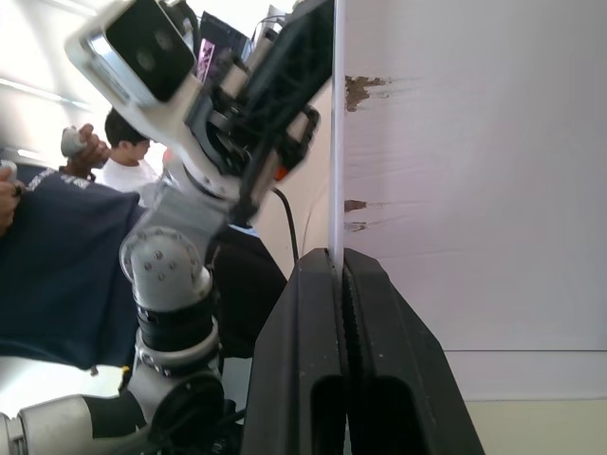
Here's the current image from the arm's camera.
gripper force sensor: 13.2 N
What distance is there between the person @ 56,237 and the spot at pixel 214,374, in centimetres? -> Somewhere around 86.8 cm.
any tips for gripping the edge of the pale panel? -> grip gently and avoid scraping the surface
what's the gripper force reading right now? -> 13.2 N
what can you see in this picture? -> a robot arm, black gripper fingers, a pale panel with brown scuffed patches, a cable and people in the background.
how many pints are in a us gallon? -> 8 pints
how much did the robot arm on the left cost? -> can't tell from the photo
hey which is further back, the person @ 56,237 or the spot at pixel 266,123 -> I'd go with the person @ 56,237.
